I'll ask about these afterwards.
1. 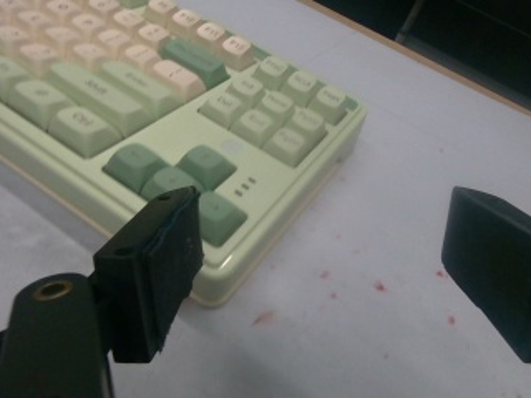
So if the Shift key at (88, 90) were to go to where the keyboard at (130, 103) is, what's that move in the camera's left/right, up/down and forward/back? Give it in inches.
0.7 inches to the right / 0.2 inches down / 0.0 inches forward.

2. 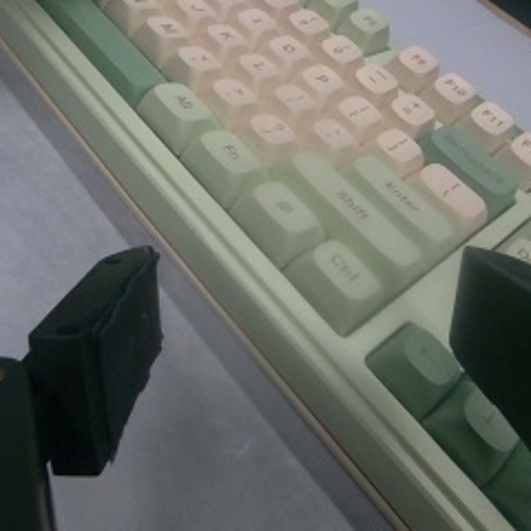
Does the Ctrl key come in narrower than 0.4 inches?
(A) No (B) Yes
(A) No

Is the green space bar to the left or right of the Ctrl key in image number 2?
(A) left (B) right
(A) left

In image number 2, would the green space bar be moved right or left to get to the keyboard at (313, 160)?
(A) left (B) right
(B) right

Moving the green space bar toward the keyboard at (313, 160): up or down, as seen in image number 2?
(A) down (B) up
(A) down

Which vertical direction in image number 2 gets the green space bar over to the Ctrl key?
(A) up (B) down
(B) down

